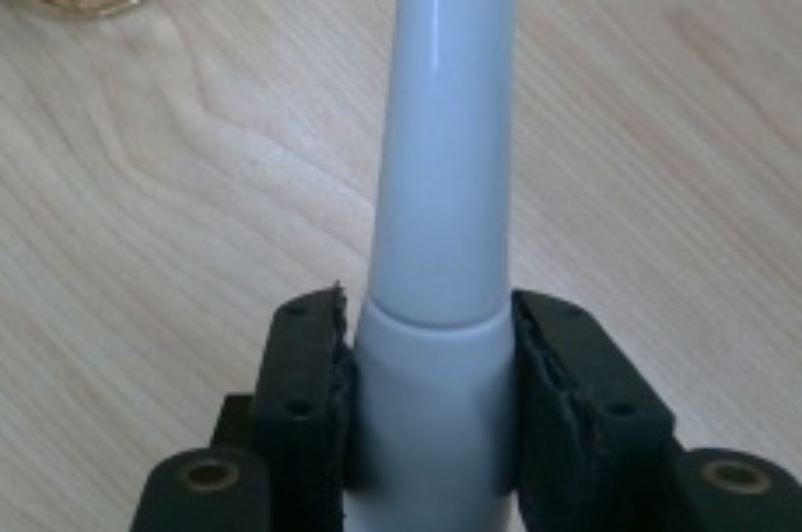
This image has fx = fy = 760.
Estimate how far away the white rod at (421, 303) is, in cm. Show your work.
Physical span: about 1.5 cm
Opposite edges: (371, 300), (507, 309)
Span in pixels = sqrt((507 - 371)^2 + (309 - 300)^2) = 136 px
Distance from the camera = focal length * physical span / span in pixels = 760 * 1.5 / 136 = 8.4 cm
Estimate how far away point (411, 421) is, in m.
0.088
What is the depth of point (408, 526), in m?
0.093
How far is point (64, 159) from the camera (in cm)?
20.7
